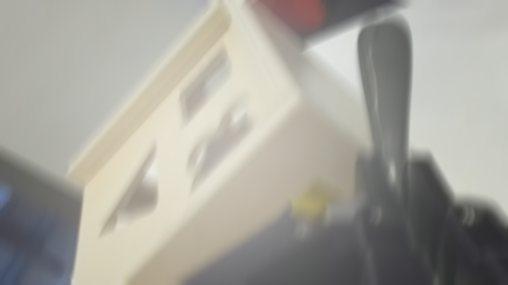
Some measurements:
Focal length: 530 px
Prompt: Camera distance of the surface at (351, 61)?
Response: Roughly 40.7 cm from the viewpoint.

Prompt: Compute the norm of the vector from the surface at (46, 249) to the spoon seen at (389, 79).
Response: Estimated: 275.5 cm.

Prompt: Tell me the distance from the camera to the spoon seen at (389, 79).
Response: Approximately 16.4 cm.

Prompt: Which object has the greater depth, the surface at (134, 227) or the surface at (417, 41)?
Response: Farther: the surface at (417, 41)

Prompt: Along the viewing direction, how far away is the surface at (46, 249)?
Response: It's 266.1 cm away.

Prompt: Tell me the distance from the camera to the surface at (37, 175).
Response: I'd say 166.3 cm.

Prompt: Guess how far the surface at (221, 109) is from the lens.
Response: About 22.0 cm.

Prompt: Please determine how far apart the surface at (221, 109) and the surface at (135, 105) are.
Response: Approximately 8.2 cm.

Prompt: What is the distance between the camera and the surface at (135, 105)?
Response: Roughly 28.6 cm from the viewpoint.

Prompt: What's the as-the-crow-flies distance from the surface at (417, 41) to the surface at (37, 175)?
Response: About 151.9 cm apart.

